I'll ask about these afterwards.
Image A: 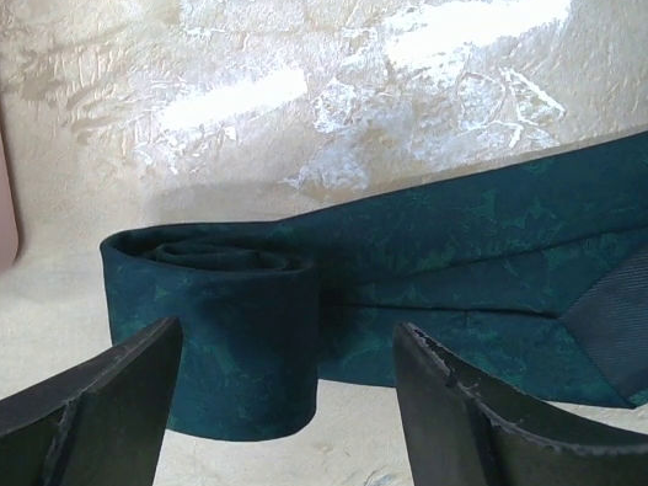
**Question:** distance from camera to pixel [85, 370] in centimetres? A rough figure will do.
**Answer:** 10

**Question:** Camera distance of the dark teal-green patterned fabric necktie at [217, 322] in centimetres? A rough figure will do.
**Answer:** 16

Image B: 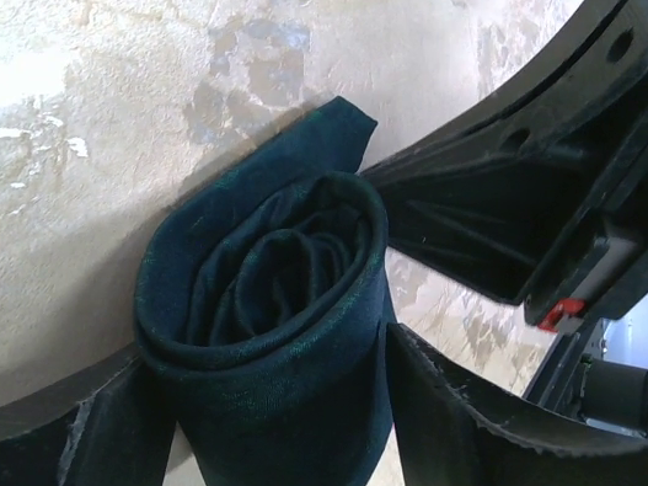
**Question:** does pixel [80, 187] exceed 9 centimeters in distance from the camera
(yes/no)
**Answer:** yes

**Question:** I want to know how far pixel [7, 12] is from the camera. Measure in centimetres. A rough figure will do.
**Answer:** 11

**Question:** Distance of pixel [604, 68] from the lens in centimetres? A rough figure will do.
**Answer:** 12

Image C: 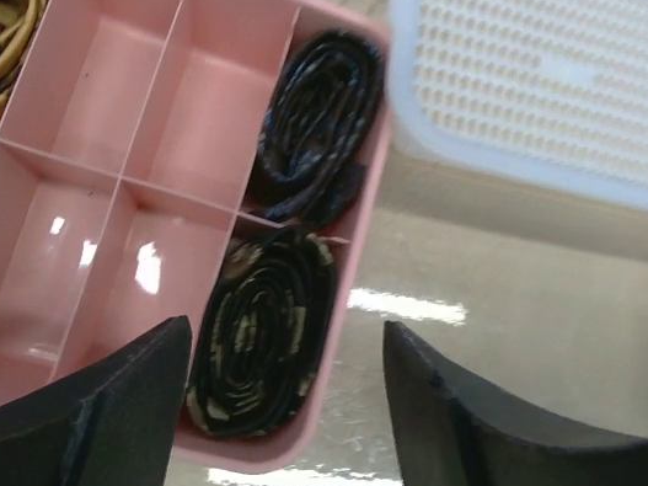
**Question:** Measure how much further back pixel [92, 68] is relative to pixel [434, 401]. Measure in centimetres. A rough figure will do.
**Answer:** 21

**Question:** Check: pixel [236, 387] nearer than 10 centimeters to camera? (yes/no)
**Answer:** no

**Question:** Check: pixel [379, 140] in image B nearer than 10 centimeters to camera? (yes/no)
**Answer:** no

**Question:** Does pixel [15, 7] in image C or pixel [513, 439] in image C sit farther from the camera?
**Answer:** pixel [15, 7] in image C

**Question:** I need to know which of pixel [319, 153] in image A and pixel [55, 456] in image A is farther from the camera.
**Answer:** pixel [319, 153] in image A

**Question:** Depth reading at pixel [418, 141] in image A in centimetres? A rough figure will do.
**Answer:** 18

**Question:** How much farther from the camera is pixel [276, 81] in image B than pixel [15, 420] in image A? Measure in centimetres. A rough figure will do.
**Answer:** 10

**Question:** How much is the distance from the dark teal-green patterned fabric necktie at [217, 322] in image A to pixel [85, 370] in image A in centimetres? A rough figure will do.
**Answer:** 6

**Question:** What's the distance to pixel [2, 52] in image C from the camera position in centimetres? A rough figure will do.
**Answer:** 23

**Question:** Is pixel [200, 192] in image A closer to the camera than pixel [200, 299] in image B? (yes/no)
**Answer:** no

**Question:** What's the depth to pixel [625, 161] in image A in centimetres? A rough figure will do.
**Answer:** 16

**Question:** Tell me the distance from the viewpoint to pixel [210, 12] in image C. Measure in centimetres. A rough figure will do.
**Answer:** 28

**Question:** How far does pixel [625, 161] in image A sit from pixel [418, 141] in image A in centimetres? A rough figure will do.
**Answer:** 7

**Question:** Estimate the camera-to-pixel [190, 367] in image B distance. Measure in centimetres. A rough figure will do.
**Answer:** 11

